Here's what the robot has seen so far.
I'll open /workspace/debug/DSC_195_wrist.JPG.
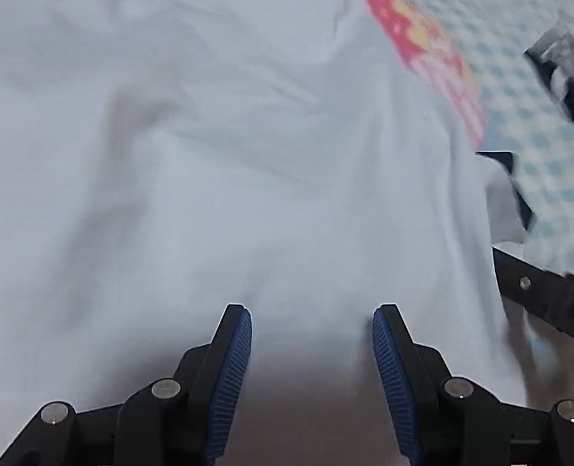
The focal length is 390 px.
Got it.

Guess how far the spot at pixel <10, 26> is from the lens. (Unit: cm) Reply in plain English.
About 13.8 centimetres.
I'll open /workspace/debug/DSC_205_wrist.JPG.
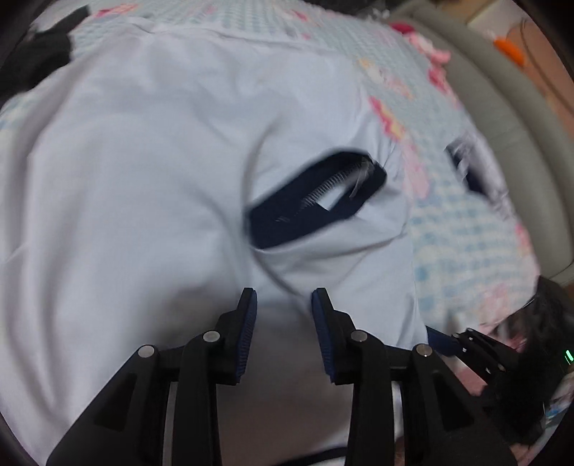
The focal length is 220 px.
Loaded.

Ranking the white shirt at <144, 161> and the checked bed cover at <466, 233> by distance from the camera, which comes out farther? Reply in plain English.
The checked bed cover is further away.
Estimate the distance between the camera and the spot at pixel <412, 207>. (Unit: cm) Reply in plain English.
Maybe 22.3 centimetres.
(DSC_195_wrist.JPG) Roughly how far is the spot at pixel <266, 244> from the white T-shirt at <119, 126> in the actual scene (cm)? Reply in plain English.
approx 7.2 centimetres
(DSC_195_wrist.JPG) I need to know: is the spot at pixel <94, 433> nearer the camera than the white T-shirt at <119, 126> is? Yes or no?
Yes
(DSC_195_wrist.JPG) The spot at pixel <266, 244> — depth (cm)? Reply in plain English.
It's about 14.2 centimetres away.
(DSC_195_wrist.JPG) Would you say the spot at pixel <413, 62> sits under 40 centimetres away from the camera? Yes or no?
Yes
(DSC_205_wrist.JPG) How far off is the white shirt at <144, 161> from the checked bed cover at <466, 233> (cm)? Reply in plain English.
Around 40.3 centimetres.
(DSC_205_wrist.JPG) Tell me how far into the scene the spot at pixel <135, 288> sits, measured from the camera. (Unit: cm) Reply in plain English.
That's 8.4 centimetres.
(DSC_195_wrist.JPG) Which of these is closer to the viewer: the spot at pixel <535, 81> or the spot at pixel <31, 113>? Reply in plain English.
The closer one is the spot at pixel <31, 113>.
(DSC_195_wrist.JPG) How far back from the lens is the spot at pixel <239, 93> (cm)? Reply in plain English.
The camera is 16.9 centimetres from the spot at pixel <239, 93>.
